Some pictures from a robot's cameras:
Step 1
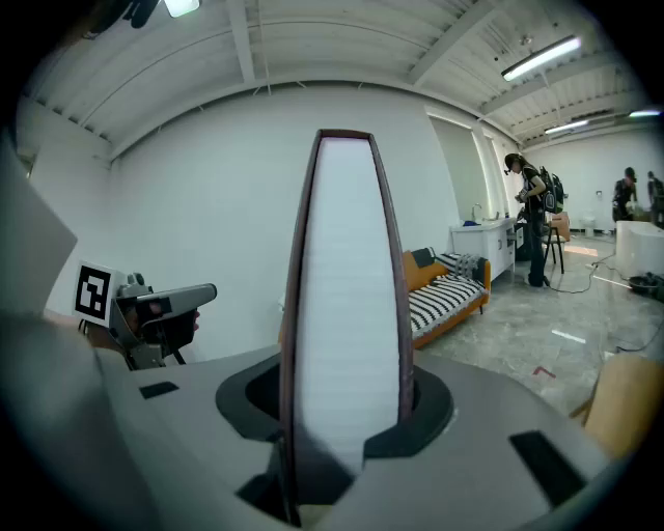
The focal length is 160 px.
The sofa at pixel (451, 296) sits 99.9 cm from the camera.
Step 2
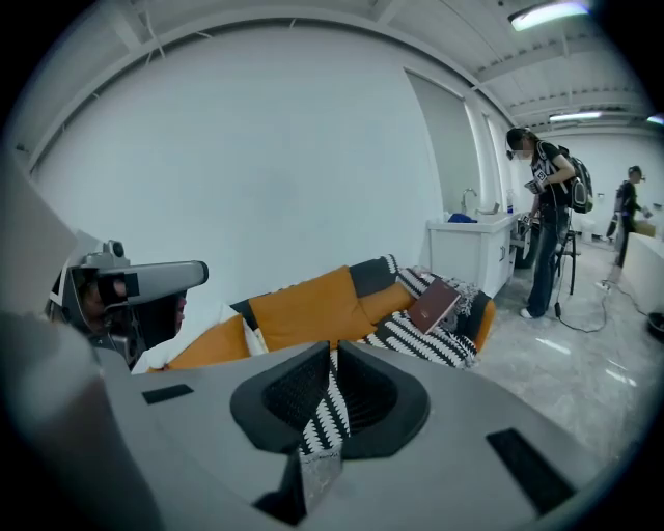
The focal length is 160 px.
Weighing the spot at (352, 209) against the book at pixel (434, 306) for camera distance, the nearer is the book at pixel (434, 306).
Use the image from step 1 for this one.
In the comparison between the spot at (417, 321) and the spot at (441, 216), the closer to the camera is the spot at (417, 321).
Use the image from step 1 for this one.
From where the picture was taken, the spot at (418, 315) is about 93.4 cm away.
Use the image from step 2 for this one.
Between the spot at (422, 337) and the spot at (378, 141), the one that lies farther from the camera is the spot at (378, 141).
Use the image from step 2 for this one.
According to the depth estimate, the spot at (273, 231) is 78.5 cm from the camera.
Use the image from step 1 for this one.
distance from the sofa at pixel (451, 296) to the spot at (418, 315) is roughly 34.5 cm
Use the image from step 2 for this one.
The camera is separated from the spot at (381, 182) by 92.5 cm.
